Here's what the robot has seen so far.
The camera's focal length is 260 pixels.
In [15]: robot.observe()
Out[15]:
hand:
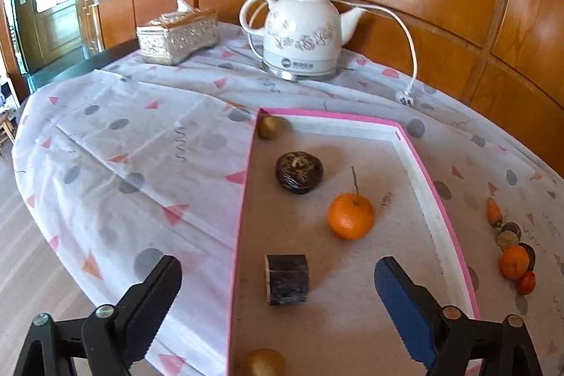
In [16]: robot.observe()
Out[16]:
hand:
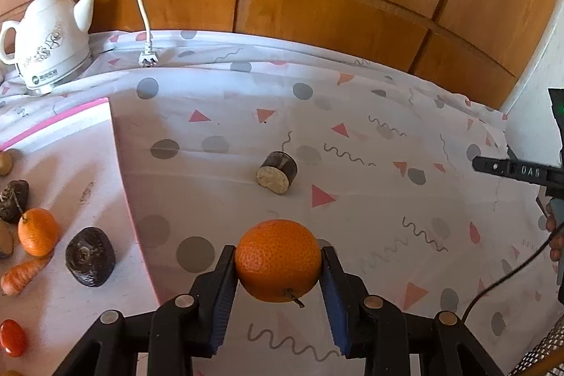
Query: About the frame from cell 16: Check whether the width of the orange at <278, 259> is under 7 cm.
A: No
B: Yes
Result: B
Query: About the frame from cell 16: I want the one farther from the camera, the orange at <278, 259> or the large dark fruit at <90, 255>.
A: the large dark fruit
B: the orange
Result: A
